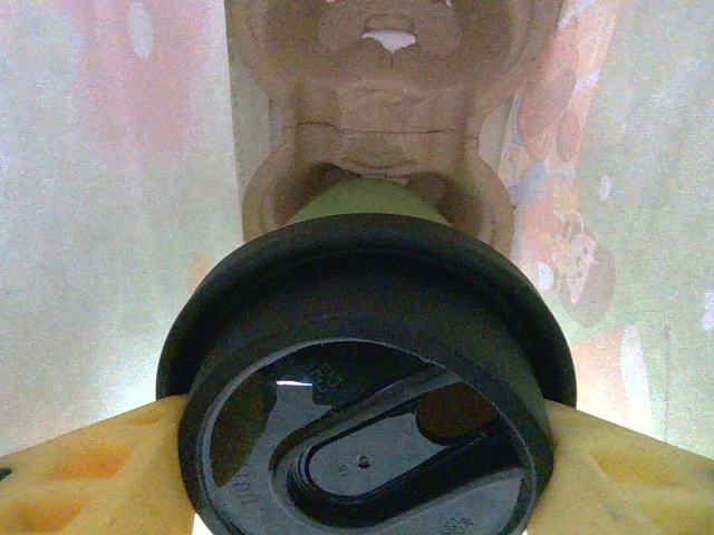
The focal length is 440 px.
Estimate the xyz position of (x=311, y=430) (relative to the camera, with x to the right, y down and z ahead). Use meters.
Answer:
(-0.008, 0.029, 0.078)

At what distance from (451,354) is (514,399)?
1.3 cm

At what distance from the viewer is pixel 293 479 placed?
0.08 metres

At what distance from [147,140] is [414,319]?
0.16 metres

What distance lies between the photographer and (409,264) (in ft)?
0.26

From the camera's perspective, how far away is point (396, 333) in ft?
0.22

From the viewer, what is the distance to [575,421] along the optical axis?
80 mm

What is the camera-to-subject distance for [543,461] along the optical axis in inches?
2.95

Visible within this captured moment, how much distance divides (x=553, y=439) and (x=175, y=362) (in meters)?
0.07

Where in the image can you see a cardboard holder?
(379,123)

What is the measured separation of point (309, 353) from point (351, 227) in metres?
0.02

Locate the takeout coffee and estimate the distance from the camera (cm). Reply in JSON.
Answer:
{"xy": [369, 379], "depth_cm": 7.5}

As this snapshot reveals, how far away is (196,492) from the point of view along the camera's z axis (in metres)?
0.08

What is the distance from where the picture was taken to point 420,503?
0.267 feet

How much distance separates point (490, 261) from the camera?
0.261 ft

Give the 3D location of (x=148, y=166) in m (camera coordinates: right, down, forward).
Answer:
(-0.088, -0.043, 0.186)
